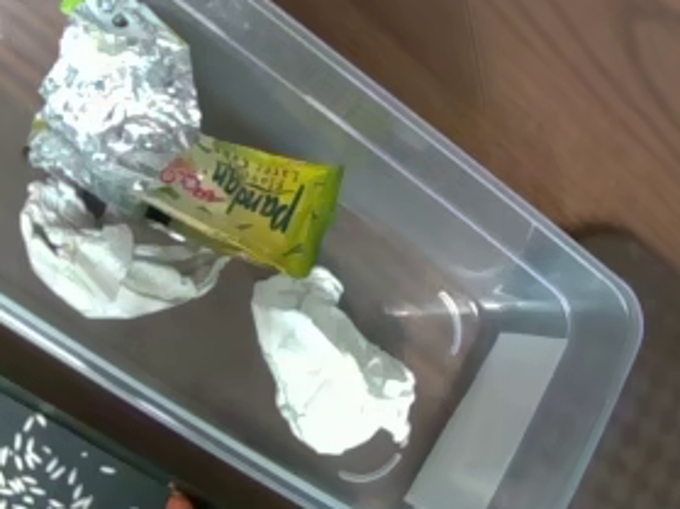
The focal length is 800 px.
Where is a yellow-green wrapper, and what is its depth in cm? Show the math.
Pixel: (254, 198)
Endpoints: (166, 168), (327, 225)
Apparent span = sqrt((327 - 166)^2 + (225 - 168)^2) = 171 px
Real span: about 6.8 cm
Distance = focal length * real span / apparent span = 800 * 6.8 / 171 = 31.8 cm
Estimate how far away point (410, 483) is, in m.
0.372
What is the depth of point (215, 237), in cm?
31.0
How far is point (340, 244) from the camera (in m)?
0.372
